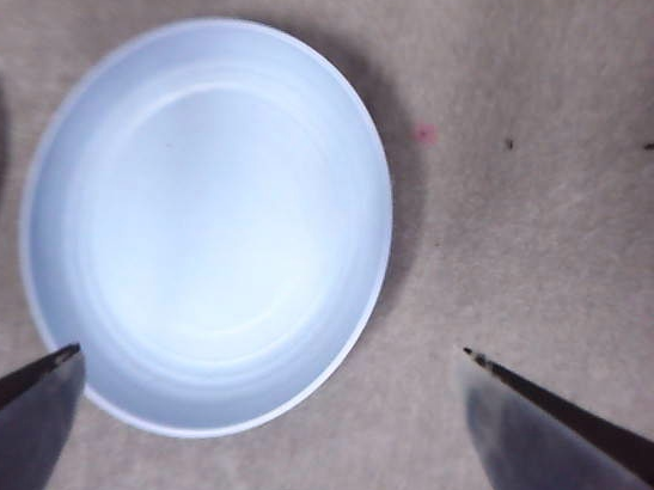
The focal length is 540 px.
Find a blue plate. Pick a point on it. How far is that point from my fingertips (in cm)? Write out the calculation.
Where the fingertips would meet: at (280, 359), depth ~ 13.4 cm
Blue plate: at (206, 224), depth ~ 28.3 cm
Ahead = object depth - fingertip depth = 28.3 - 13.4 = 14.9 cm
Right of the fingertips ~ -3.9 cm
Down from the fingertips ~ -4.2 cm
Straight-line distance = sqrt(ahead**2 + right**2 + down**2) = sqrt(14.9**2 + (-3.9)**2 + (-4.2)**2) = 16.0 cm
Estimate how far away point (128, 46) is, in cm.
28.6
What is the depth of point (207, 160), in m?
0.28
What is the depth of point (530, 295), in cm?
23.0
